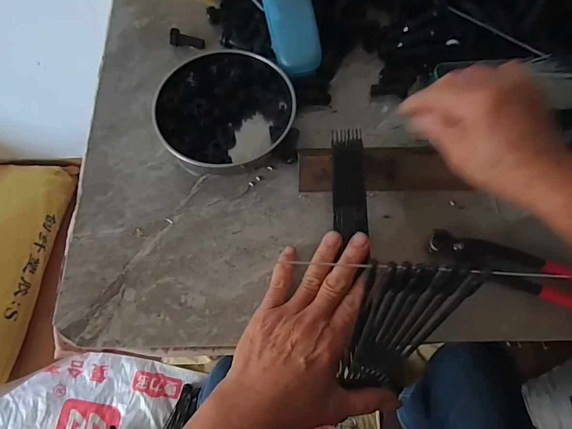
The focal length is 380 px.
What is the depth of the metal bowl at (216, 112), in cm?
38.7
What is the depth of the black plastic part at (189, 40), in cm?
43.2
